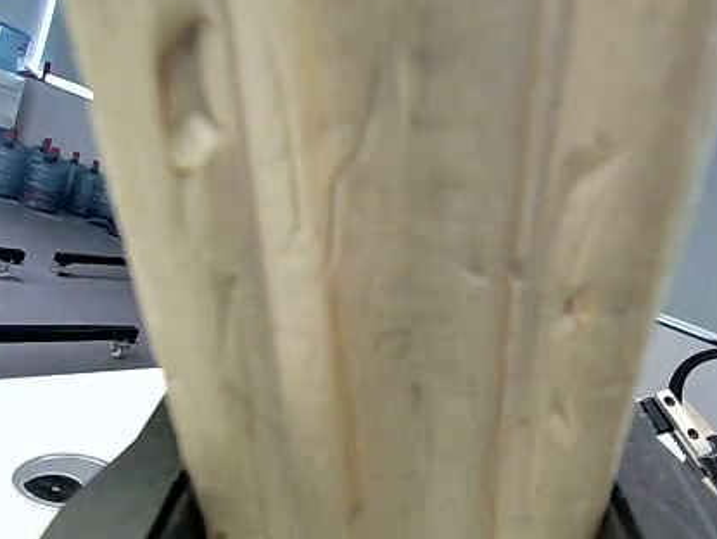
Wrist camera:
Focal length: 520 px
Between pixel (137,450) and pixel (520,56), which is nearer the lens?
pixel (520,56)
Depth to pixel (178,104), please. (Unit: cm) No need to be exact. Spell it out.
four centimetres
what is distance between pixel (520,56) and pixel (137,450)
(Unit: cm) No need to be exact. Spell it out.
six centimetres
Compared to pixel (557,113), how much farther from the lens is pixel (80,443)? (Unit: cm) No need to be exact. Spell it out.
thirty-three centimetres
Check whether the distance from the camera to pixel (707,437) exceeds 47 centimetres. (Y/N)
N
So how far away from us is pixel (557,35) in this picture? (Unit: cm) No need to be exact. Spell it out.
four centimetres
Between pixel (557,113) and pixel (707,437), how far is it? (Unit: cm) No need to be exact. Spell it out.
thirty centimetres
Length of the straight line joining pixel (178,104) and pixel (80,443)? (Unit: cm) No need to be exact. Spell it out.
thirty-nine centimetres
